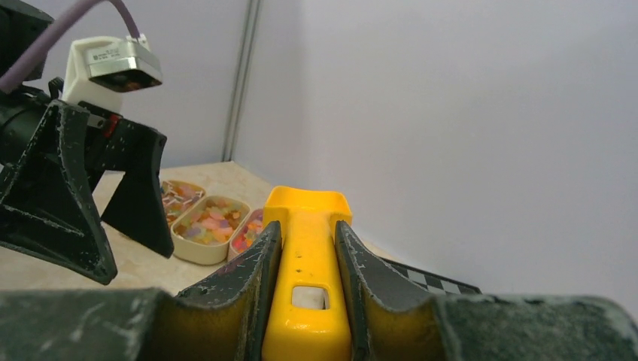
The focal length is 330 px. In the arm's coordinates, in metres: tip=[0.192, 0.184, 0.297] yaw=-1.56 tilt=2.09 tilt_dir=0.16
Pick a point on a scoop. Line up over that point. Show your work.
Scoop: at (307, 249)
Spot straight below the gripper: (309, 231)
Gap right in the image ~ -0.001 m
Gap up in the image ~ -0.018 m
Image right, in the arm's axes = (cos(yaw), sin(yaw)) = (cos(-1.56), sin(-1.56)) = (0.011, -1.000)
Image up, in the arm's axes = (-sin(yaw), cos(yaw)) = (1.000, 0.011)
Move = gap right * image right + gap up * image up = -0.001 * (0.011, -1.000) + (-0.018) * (1.000, 0.011) = (-0.018, 0.001) m
Target = tip + move = (0.192, 0.184) + (-0.018, 0.001) = (0.174, 0.185) m
Distance to move = sqrt((-0.018)**2 + 0.001**2) = 0.018 m
Lined up before moving (within 0.02 m)? 0.018 < 0.02, so yes
